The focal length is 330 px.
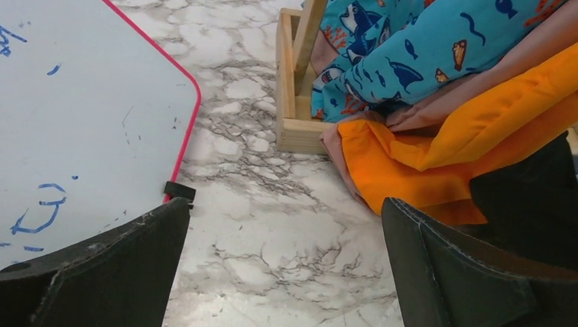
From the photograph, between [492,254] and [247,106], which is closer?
[492,254]

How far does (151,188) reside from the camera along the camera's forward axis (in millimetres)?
331

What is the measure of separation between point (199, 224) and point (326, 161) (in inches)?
7.18

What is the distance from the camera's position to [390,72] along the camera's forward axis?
1.012ft

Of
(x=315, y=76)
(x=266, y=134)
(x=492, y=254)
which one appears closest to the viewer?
(x=492, y=254)

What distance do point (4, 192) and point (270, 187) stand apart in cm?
25.1

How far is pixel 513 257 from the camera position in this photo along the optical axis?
7.9 centimetres

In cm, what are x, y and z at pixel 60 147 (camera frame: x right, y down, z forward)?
(-18.2, -1.3, 26.9)

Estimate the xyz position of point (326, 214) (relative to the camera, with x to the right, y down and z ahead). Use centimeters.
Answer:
(4.6, 6.3, 41.1)

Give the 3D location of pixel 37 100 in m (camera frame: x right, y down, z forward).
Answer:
(-0.195, -0.049, 0.262)

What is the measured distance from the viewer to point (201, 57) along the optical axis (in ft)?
1.657

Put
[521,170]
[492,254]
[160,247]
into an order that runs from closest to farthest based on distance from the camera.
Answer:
[492,254]
[160,247]
[521,170]

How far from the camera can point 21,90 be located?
0.255 m

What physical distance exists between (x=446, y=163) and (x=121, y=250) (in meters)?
0.302

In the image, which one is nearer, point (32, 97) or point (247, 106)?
point (32, 97)

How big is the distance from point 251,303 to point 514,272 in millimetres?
318

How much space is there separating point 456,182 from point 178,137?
31.3 centimetres

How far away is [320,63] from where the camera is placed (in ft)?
1.707

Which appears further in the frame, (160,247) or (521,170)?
(521,170)

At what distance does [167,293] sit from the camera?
0.128 meters

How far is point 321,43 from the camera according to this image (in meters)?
0.519

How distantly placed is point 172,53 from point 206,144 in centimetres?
17.0

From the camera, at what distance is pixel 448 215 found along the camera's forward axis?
0.392 meters
